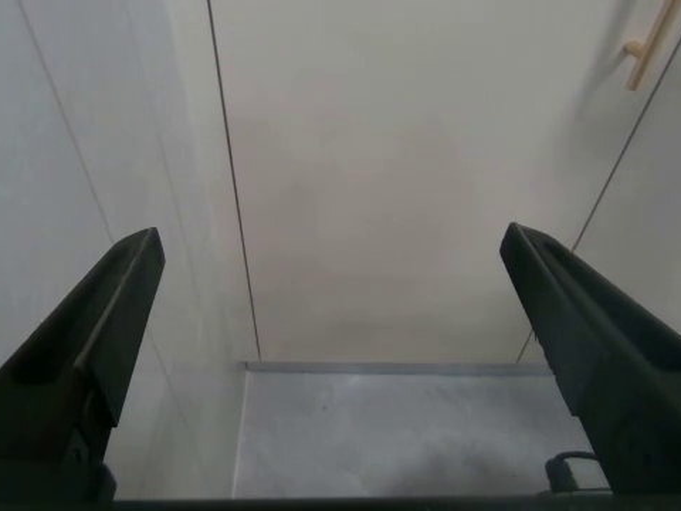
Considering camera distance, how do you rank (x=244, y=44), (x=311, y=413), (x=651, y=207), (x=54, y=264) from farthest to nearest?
(x=311, y=413) > (x=651, y=207) > (x=244, y=44) > (x=54, y=264)

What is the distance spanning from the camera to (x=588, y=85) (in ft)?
1.38

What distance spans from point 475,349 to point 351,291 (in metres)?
0.23

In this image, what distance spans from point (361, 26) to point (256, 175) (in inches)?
6.67

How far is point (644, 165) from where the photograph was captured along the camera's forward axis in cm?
48.4

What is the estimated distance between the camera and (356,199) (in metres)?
0.49

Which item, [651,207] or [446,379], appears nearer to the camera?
[651,207]

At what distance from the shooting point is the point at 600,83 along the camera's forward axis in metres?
0.42

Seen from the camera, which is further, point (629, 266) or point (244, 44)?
point (629, 266)

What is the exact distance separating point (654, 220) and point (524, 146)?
19.8cm

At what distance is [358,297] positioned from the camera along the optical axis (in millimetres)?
597

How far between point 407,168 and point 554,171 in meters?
0.15

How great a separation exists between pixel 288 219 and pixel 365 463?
43.4 cm

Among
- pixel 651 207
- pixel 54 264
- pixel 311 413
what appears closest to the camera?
pixel 54 264

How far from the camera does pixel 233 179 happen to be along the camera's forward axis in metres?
0.47

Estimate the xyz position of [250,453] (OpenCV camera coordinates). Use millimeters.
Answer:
(-141, 308, 705)

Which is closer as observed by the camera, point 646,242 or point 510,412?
point 646,242

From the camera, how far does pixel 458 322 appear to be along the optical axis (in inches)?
25.38

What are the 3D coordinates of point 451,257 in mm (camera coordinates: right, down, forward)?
(128, 3, 555)

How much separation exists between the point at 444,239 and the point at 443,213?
0.121 ft

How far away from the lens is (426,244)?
540mm

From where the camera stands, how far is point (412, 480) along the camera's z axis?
0.71 meters

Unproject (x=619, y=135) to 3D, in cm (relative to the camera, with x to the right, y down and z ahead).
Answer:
(26.2, -11.3, 46.0)
